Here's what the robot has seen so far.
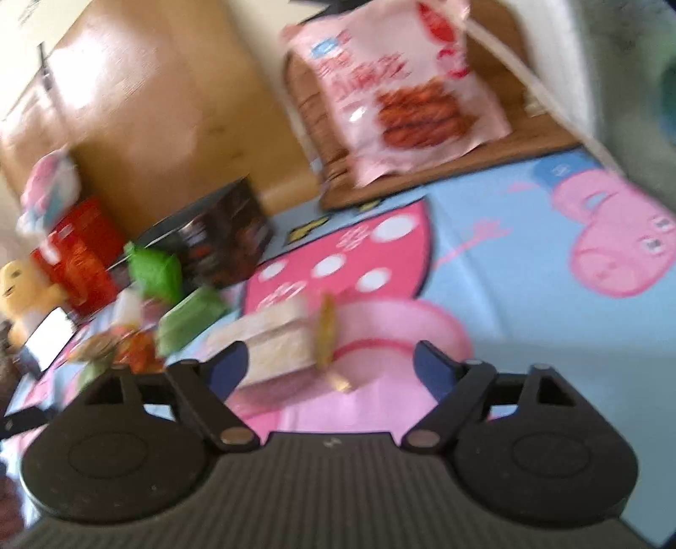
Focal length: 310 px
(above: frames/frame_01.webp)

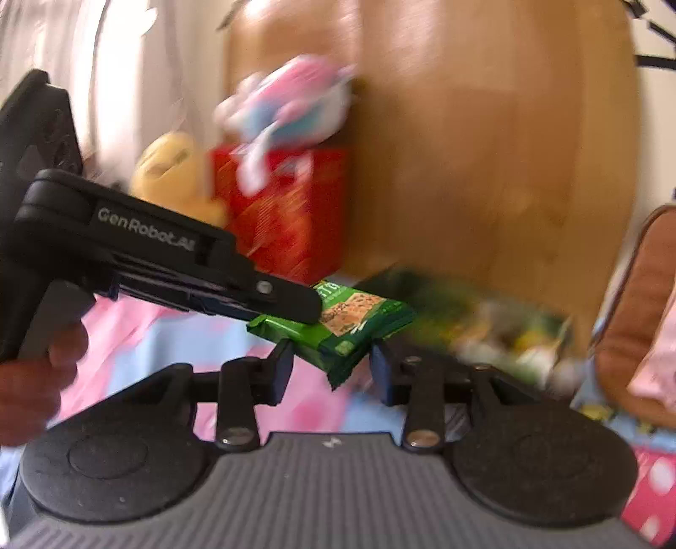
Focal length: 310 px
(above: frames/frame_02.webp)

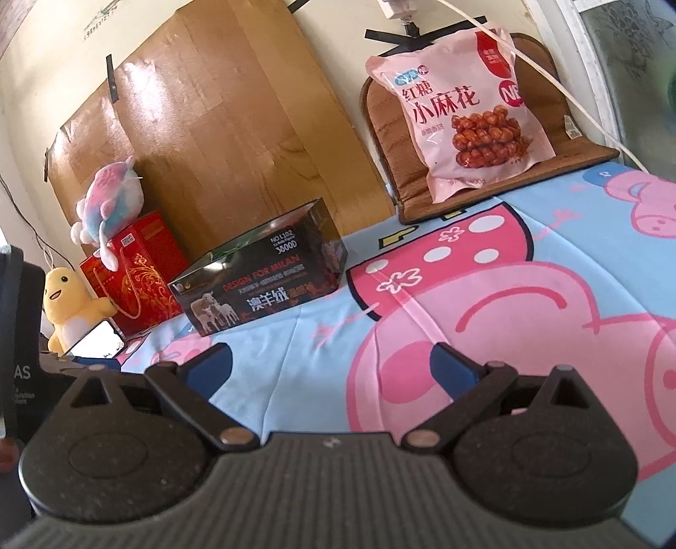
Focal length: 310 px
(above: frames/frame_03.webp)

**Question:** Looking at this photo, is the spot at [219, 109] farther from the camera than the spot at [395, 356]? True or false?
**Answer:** true

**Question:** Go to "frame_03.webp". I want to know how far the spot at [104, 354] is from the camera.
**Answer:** 47.6 centimetres

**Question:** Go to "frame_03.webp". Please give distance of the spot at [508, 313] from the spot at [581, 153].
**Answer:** 34.9 centimetres

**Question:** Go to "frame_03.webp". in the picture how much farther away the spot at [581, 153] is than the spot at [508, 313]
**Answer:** 14.6 centimetres

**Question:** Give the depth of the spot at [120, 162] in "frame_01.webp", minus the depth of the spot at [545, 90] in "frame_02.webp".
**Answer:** 19.5 centimetres

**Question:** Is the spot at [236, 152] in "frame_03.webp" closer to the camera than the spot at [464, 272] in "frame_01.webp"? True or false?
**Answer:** false

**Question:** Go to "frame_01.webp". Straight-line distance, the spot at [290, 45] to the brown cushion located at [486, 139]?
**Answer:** 26.1 centimetres

